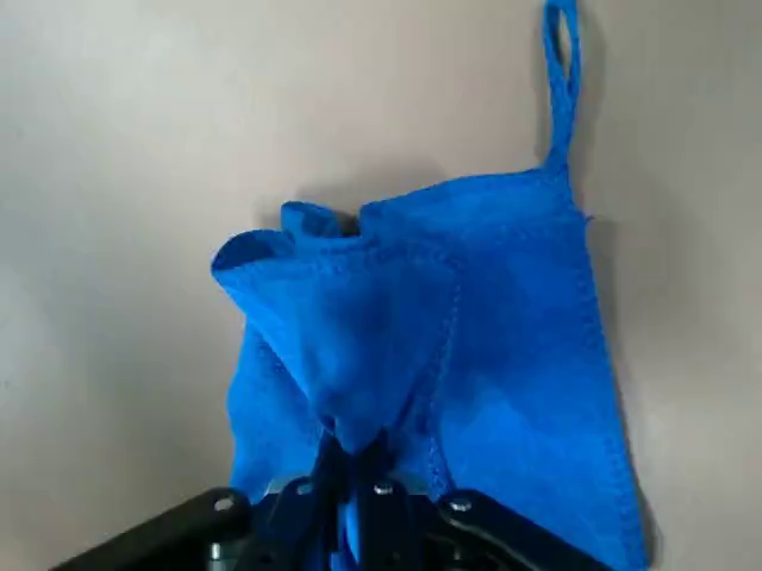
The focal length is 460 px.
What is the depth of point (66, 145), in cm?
20.1
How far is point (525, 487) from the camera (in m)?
0.154
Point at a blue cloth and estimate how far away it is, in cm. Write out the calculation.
Location: (441, 327)
Edge pixels: (245, 328), (593, 284)
Size in pixels = sqrt((593 - 245)**2 + (328 - 284)**2) = 351 px
True size ~ 11.1 cm
Distance = focal length * true size / size in pixels = 460 * 11.1 / 351 = 14.5 cm
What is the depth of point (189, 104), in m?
0.175
